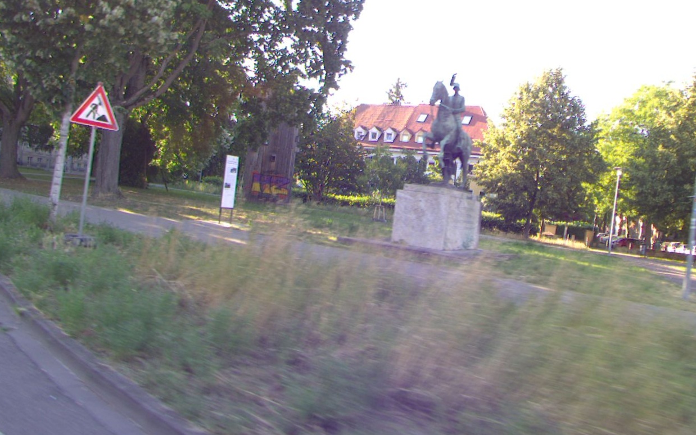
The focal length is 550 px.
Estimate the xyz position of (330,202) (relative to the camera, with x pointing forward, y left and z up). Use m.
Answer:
(59.31, 1.63, 1.57)

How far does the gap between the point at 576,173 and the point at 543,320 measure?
35.0 meters

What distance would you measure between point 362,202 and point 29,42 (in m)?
45.9

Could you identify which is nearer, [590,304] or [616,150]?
[590,304]

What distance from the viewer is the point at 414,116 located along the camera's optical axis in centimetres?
7280

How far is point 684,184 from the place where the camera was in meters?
32.6

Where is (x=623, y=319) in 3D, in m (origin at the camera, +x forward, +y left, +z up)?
(5.65, -2.96, -1.06)

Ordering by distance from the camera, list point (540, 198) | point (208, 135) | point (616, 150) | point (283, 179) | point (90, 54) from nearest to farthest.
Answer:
point (90, 54), point (208, 135), point (540, 198), point (283, 179), point (616, 150)

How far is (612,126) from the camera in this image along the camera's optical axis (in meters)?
47.1

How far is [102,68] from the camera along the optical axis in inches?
478

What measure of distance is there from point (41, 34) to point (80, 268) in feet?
20.9

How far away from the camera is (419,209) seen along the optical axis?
15.7 metres

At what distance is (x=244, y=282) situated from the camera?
21.1ft

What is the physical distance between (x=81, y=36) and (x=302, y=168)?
46.1 m

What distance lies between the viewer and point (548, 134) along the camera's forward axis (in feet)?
122

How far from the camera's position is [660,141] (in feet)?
105

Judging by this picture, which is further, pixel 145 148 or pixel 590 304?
pixel 145 148

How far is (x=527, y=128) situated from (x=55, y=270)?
34.1 metres

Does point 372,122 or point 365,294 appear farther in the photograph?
point 372,122

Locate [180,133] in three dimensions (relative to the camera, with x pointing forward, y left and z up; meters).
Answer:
(27.47, 7.79, 3.82)

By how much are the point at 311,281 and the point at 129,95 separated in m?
18.2

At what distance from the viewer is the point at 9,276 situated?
7.56 metres

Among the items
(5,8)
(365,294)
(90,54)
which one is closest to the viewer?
(365,294)
